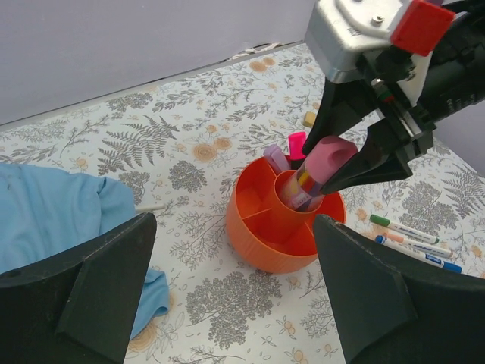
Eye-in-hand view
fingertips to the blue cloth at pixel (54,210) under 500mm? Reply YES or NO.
YES.
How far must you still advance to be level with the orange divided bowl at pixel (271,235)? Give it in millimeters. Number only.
121
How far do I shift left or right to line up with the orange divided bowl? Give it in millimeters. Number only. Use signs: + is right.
+48
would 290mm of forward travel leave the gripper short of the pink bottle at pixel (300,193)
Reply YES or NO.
NO.
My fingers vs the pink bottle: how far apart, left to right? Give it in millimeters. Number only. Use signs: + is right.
+70
